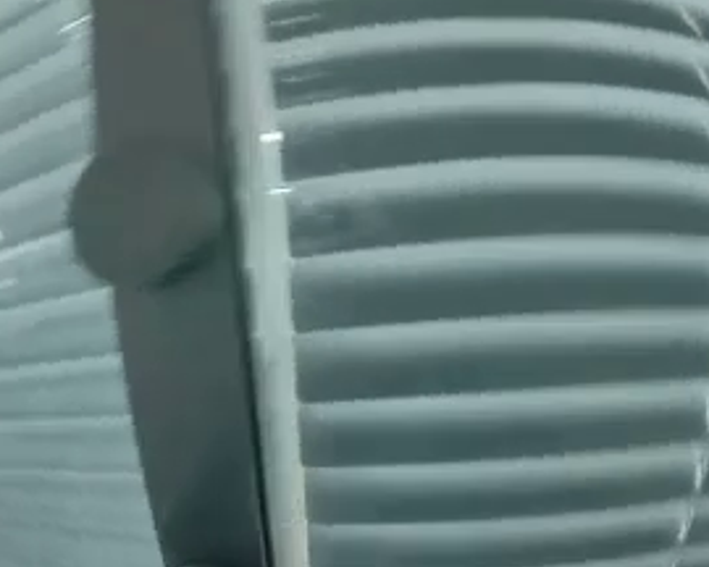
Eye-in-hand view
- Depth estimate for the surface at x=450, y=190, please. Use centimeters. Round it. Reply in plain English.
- From where the picture was taken, the surface at x=450, y=190 is about 11 centimeters away.
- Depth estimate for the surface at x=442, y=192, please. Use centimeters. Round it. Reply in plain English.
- From where the picture was taken, the surface at x=442, y=192 is about 11 centimeters away.
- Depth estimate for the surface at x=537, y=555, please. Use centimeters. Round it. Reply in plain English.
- From where the picture was taken, the surface at x=537, y=555 is about 12 centimeters away.
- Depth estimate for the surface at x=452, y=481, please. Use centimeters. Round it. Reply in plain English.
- From where the picture was taken, the surface at x=452, y=481 is about 11 centimeters away.
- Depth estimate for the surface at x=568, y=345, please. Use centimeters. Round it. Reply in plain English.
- From where the picture was taken, the surface at x=568, y=345 is about 12 centimeters away.
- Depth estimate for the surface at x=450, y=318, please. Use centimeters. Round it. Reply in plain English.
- From where the picture was taken, the surface at x=450, y=318 is about 12 centimeters away.
